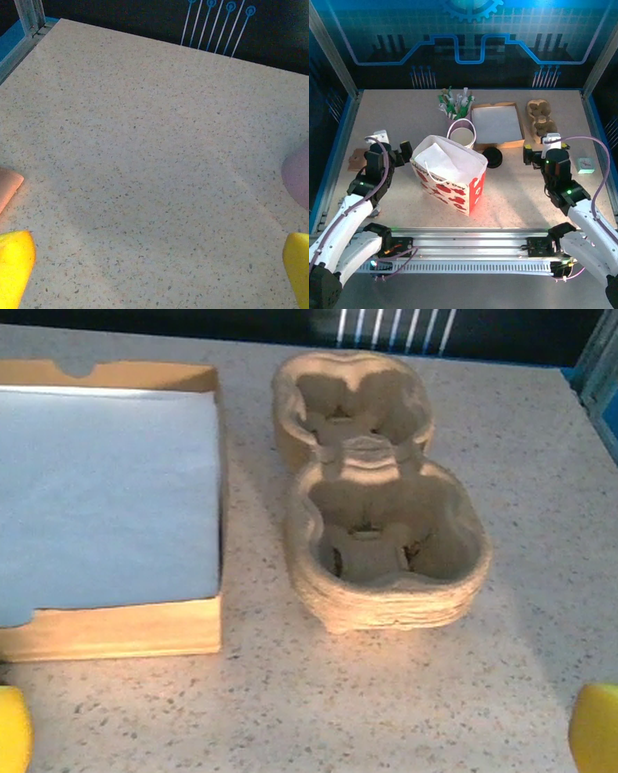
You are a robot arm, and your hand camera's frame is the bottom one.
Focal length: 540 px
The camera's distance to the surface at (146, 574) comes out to 0.304 meters.
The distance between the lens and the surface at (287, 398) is 0.356 meters.
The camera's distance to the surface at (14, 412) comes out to 0.376 meters.
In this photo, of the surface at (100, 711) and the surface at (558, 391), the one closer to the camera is the surface at (100, 711).
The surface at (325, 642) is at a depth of 0.327 meters.
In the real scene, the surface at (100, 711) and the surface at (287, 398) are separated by 0.219 meters, point to point.
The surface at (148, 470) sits 0.355 meters from the camera.
